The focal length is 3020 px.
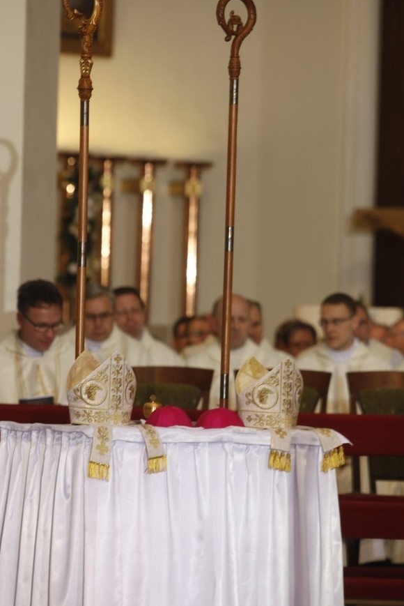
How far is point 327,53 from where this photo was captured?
30.7m

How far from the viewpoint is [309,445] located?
12.2 meters

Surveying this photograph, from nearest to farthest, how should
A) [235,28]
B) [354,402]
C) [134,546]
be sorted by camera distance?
[134,546] < [235,28] < [354,402]

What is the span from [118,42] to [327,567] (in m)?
19.0

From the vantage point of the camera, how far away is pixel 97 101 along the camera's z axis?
30.5 metres

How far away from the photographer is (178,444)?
38.6 feet

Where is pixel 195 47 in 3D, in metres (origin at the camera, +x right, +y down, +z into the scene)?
(-0.07, -2.59, 30.72)

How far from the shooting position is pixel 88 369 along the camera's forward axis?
12005 millimetres

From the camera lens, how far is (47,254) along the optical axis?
21.3 meters

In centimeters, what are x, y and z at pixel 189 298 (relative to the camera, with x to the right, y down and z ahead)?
(-13, -4, 2997)

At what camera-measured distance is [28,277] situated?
2045 cm

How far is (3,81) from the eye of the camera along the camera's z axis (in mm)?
19816

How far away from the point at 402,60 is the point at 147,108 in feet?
8.61

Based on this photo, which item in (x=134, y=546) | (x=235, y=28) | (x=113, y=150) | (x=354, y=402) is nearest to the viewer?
(x=134, y=546)

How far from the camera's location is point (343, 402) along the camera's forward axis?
21.4 m

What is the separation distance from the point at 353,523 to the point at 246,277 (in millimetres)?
16568

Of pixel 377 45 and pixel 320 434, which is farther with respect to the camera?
pixel 377 45

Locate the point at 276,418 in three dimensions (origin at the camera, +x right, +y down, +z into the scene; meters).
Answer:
(0.30, 0.47, 12.22)

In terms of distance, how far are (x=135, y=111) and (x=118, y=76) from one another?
396mm

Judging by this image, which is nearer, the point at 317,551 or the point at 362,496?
the point at 317,551

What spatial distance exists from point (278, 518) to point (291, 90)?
62.8ft

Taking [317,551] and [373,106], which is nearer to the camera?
[317,551]

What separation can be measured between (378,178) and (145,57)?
8.77 ft
